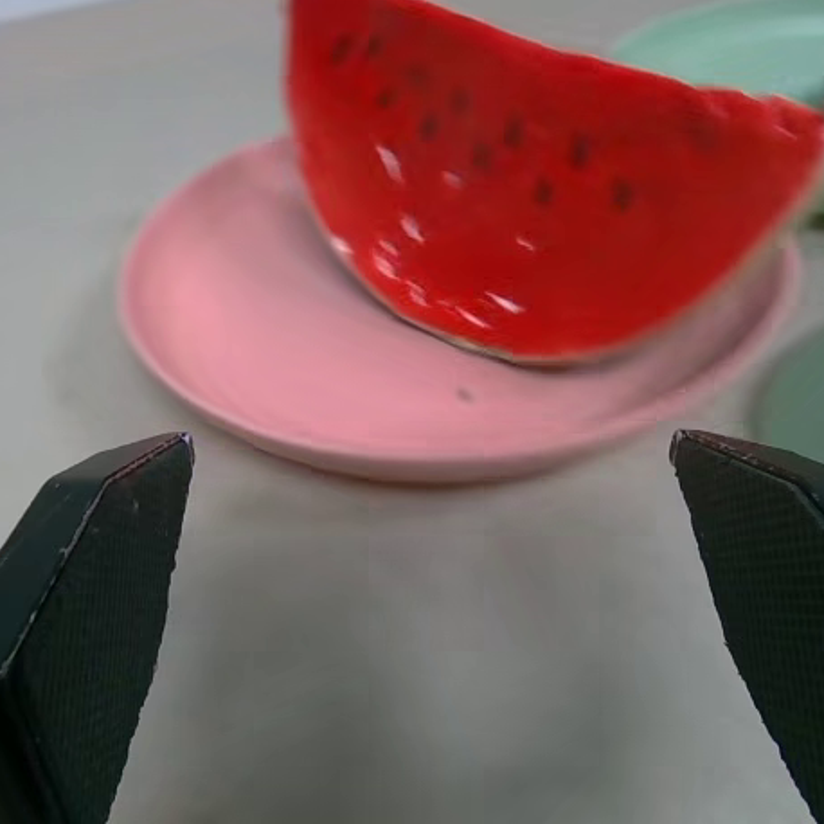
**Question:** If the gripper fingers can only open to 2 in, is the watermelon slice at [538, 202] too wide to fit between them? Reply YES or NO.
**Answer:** YES.

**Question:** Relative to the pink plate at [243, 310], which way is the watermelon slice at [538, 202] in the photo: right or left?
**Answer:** Right.

